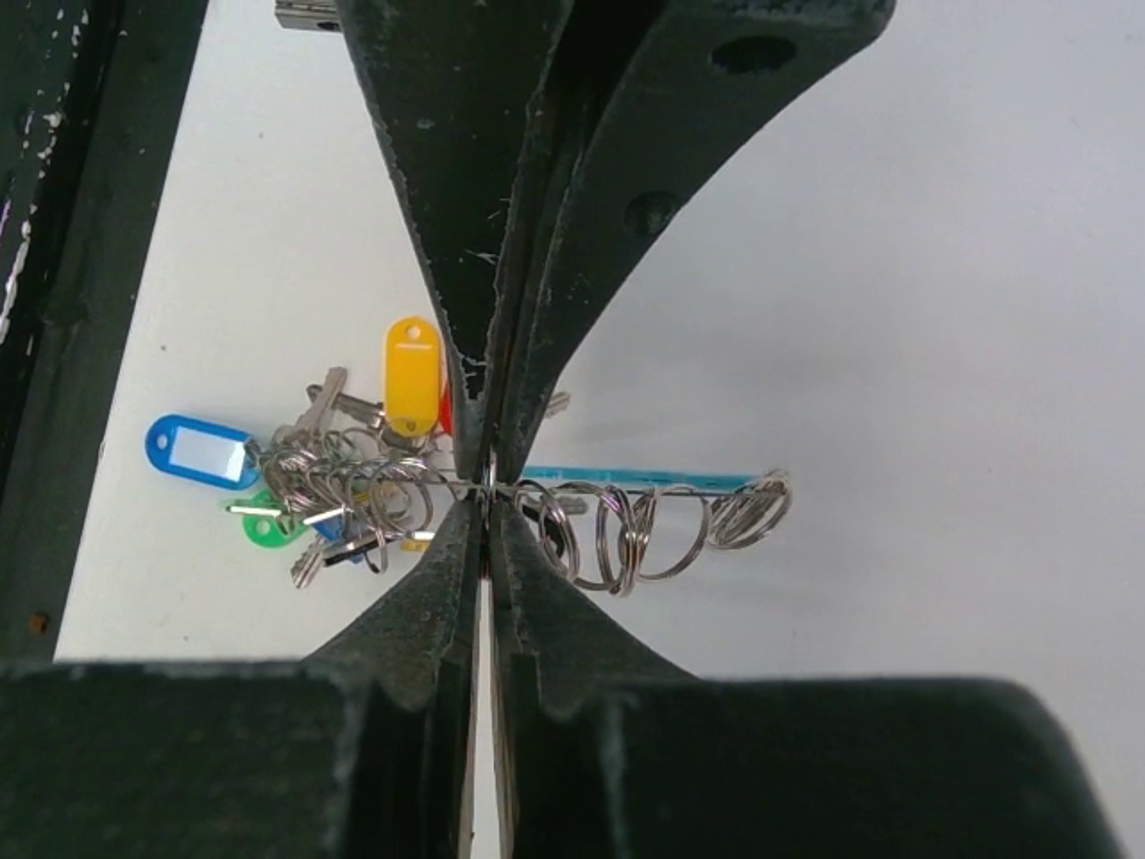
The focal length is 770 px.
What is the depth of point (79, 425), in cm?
29.2
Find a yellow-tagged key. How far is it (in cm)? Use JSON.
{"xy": [410, 392], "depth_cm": 31.4}
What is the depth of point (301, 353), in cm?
31.0
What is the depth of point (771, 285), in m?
0.368
